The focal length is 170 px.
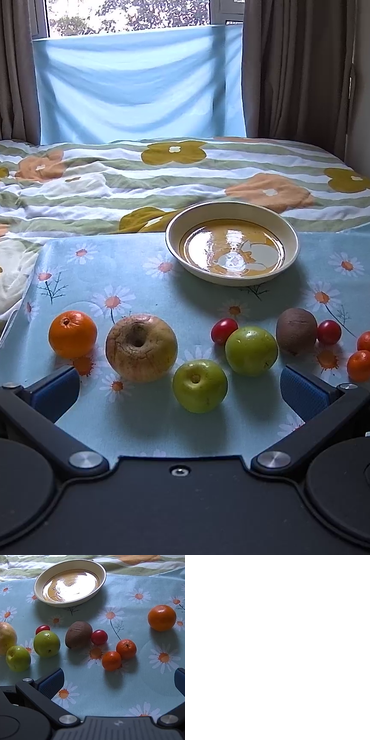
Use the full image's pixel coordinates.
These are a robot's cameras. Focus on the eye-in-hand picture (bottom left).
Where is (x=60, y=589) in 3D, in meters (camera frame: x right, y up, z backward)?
(-0.091, 0.159, -0.455)

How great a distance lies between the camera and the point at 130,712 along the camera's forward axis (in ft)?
0.89

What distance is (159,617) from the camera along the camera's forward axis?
322mm

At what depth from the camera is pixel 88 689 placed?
30.6 centimetres

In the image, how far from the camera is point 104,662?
30.7 cm

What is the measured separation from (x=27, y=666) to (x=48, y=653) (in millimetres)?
53

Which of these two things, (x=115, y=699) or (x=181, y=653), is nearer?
(x=115, y=699)

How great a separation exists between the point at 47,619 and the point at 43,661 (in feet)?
0.37

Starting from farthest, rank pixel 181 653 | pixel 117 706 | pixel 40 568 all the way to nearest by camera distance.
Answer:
pixel 40 568 > pixel 181 653 > pixel 117 706

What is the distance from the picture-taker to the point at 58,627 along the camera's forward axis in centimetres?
39.2

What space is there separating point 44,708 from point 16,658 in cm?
26.9

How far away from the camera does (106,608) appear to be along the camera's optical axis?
1.326 ft

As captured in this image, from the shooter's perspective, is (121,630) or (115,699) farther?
(121,630)

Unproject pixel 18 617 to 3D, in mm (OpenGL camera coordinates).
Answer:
(-199, 75, -428)

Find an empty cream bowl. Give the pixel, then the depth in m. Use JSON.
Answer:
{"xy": [39, 588], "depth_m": 0.450}

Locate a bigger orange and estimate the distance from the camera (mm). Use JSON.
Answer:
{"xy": [161, 618], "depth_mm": 320}

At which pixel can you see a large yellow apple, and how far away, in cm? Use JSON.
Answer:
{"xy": [2, 638], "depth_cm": 32.5}

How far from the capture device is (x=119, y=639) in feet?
1.16

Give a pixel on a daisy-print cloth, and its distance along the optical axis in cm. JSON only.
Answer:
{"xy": [139, 597], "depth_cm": 41.2}

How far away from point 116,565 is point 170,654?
626 mm

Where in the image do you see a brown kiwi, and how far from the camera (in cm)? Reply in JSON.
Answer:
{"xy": [78, 634], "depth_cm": 33.4}

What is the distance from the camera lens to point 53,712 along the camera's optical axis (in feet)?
0.22
